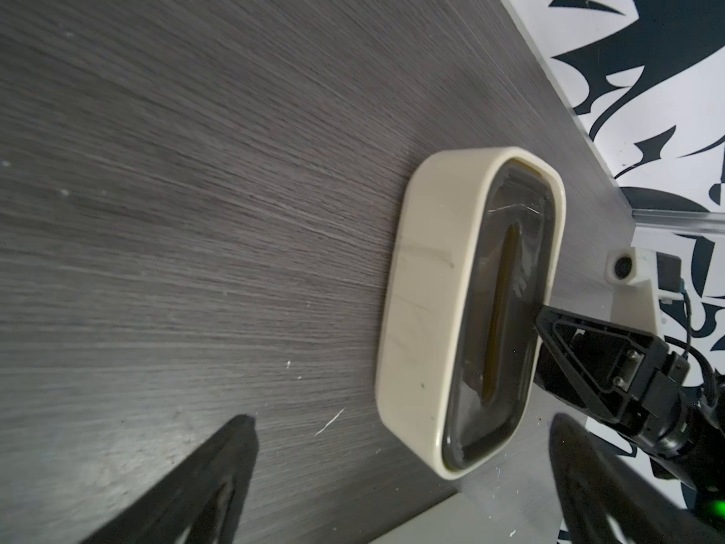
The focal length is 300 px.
Query: Work out how far the spot at pixel (689, 182) is from the camera's viewpoint. (in centimeters)
Result: 47.3 centimetres
Query: Compare the depth of the spot at pixel (105, 441) and the spot at pixel (405, 359). Which is farther?
Result: the spot at pixel (405, 359)
Query: Distance between the spot at pixel (105, 441) and the spot at pixel (405, 359) please
(in centimeters)
Result: 14.5 centimetres
Query: Tell me how far into the scene the spot at pixel (324, 103) sits, measured from the camera. (in centimeters)
Result: 16.6 centimetres
